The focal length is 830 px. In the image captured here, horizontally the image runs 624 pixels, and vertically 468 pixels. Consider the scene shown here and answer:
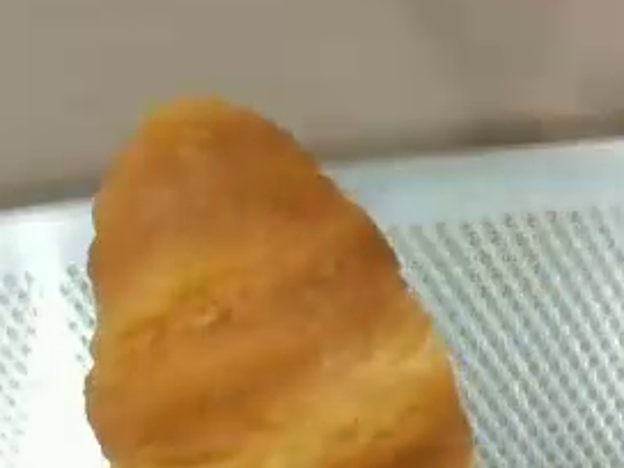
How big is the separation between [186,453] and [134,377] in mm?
11

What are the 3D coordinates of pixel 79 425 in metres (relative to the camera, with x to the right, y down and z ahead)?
(-0.090, 0.073, 0.305)

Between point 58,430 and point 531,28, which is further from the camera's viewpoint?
point 58,430

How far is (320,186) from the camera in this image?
0.102 metres

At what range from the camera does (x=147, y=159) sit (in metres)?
0.098

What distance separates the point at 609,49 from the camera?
27.2cm

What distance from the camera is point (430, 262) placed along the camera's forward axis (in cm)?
29.2

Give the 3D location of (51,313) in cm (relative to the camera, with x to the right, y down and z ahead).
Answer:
(-9.4, 2.8, 29.1)

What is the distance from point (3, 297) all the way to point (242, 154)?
21.9 cm

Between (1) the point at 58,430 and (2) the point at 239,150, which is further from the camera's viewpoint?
(1) the point at 58,430

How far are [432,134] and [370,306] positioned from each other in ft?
0.620

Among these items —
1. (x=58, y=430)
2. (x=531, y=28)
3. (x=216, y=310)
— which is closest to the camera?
(x=216, y=310)

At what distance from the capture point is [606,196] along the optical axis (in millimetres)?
287

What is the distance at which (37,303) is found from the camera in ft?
0.949

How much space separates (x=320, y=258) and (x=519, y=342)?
0.224 m

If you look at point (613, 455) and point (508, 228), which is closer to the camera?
point (508, 228)

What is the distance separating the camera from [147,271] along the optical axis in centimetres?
9.5

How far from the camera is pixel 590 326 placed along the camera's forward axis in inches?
11.95

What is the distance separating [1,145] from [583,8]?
0.671 ft

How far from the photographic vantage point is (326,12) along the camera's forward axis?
10.45 inches

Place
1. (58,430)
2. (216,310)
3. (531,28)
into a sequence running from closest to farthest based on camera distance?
(216,310) < (531,28) < (58,430)

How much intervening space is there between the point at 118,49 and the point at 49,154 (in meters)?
0.044

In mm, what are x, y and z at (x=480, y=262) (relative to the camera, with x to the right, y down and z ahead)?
(60, 10, 293)
